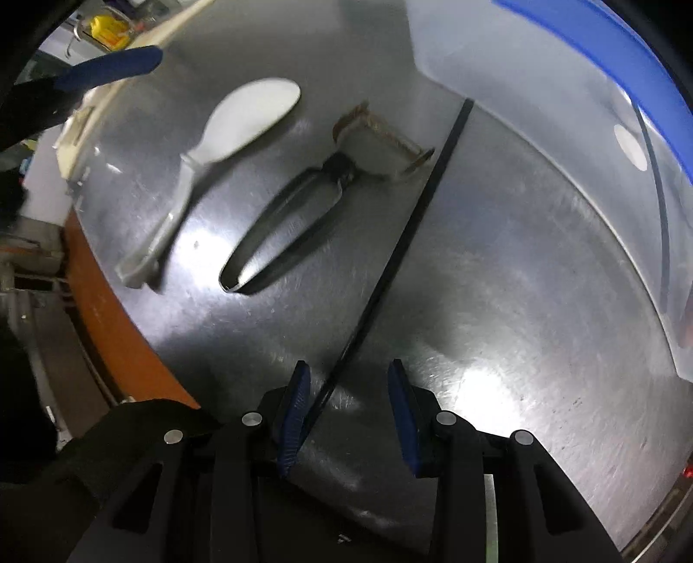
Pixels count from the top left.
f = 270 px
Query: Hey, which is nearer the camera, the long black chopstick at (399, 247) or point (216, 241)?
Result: the long black chopstick at (399, 247)
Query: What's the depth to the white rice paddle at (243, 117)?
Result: 0.145 m
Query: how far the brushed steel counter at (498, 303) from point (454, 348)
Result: 0.035 m
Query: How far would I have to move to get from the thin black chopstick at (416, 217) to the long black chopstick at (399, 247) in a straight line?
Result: 0.020 m
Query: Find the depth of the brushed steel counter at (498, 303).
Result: 0.126 m
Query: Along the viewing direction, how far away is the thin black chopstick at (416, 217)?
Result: 0.135 m
